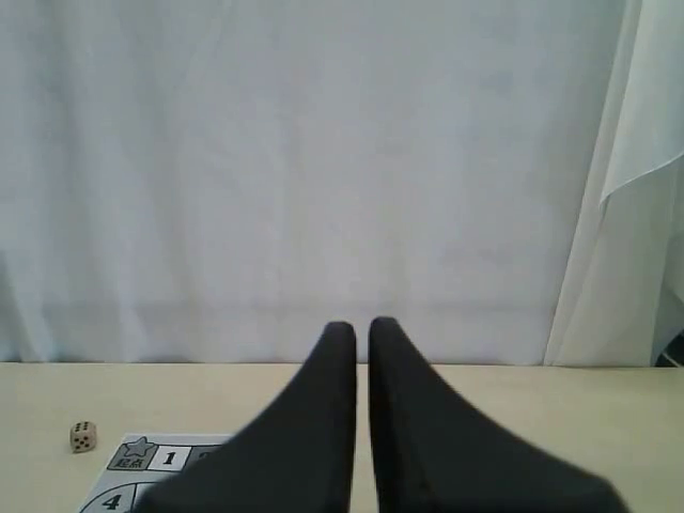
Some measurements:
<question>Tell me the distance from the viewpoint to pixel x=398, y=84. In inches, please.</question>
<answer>around 30.7 in</answer>
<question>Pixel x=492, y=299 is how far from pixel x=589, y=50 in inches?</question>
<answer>around 16.0 in</answer>
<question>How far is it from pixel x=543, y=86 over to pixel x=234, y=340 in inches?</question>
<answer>around 25.4 in</answer>
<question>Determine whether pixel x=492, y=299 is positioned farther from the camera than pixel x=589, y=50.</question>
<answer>yes</answer>
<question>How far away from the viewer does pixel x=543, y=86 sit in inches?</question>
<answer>around 30.6 in</answer>
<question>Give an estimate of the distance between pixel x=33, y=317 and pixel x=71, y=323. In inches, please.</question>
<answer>around 2.5 in</answer>
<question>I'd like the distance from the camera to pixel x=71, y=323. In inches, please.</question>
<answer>around 36.3 in</answer>
